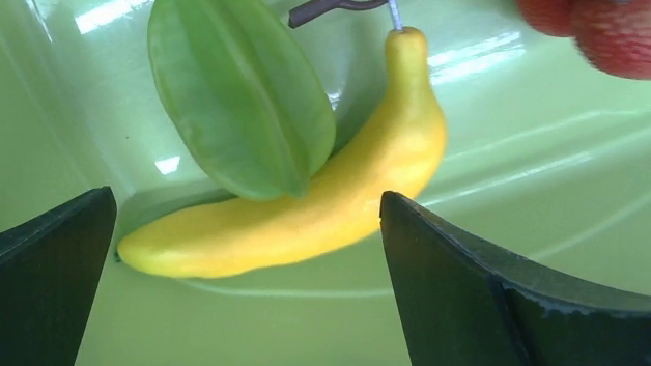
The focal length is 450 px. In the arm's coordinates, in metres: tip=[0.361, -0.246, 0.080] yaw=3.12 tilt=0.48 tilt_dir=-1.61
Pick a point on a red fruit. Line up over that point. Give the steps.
Red fruit: at (639, 36)
Where the gripper would land: (246, 180)
Offset right in the image ≈ 0.114 m
Offset up in the image ≈ 0.055 m
Image right, in the arm's axes = (cos(yaw), sin(yaw)) = (cos(3.12), sin(3.12)) = (-1.000, 0.022)
Image up, in the arm's axes = (-sin(yaw), cos(yaw)) = (-0.022, -1.000)
Move = offset right * image right + offset up * image up = 0.114 * (-1.000, 0.022) + 0.055 * (-0.022, -1.000) = (-0.115, -0.052) m
Goal = tip + move = (0.361, -0.246) + (-0.115, -0.052) = (0.246, -0.298) m
Distance to move = sqrt((-0.115)^2 + (-0.052)^2) = 0.126 m
Lined up to begin with (within 0.02 m)? 0.126 >= 0.02, so no
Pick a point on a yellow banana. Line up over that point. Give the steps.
Yellow banana: at (224, 238)
Where the gripper would land: (246, 180)
Offset right in the image ≈ -0.010 m
Offset up in the image ≈ -0.039 m
Image right, in the arm's axes = (cos(yaw), sin(yaw)) = (cos(3.12), sin(3.12)) = (-1.000, 0.022)
Image up, in the arm's axes = (-sin(yaw), cos(yaw)) = (-0.022, -1.000)
Move = offset right * image right + offset up * image up = -0.010 * (-1.000, 0.022) + (-0.039) * (-0.022, -1.000) = (0.011, 0.039) m
Goal = tip + move = (0.361, -0.246) + (0.011, 0.039) = (0.372, -0.207) m
Distance to move = sqrt(0.011^2 + 0.039^2) = 0.041 m
Lined up to begin with (within 0.02 m)? 0.041 >= 0.02, so no
